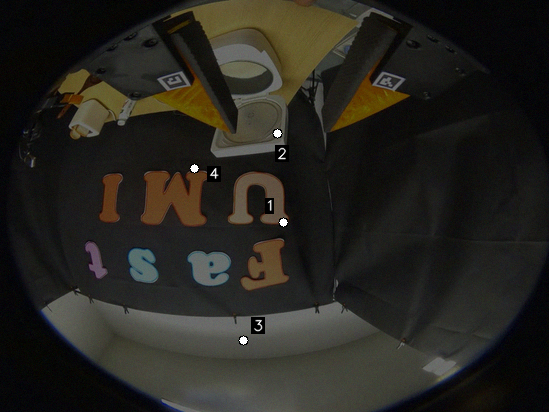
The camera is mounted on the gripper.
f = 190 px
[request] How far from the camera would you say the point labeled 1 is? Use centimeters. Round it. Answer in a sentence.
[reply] The camera is separated from the point labeled 1 by 103 centimeters.
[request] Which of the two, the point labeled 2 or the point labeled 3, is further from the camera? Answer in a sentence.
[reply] Of the two, the point labeled 2 and the point labeled 3, the farther is the point labeled 3.
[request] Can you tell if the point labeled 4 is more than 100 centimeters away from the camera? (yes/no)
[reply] no
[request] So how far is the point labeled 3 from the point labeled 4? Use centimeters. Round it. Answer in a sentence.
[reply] The point labeled 4 lies at a distance from the point labeled 3 of about 139 centimeters.
